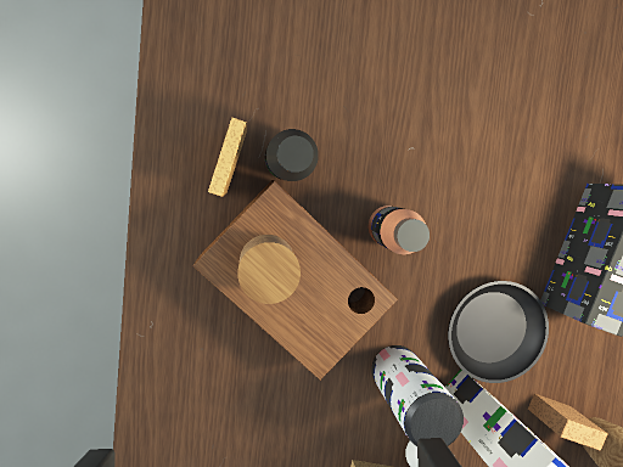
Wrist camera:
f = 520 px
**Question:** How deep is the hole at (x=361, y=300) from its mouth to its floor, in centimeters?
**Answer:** 5

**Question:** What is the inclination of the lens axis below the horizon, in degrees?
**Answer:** 81

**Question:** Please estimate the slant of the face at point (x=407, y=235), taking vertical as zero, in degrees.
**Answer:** 90

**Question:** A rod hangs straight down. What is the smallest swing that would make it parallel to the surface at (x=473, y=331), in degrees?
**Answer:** 90

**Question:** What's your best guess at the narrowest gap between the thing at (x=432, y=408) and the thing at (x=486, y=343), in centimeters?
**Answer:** 3

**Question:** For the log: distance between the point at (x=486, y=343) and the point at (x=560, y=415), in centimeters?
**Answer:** 10

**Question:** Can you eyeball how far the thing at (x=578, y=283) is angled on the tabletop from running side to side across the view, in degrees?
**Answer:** 70

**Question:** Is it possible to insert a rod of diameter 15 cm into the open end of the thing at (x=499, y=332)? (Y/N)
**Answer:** N.

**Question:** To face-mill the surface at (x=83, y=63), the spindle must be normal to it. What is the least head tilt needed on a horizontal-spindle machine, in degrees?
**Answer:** 90

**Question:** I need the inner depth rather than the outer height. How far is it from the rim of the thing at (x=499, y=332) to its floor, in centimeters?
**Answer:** 2

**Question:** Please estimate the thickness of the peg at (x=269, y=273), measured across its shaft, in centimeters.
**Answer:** 5

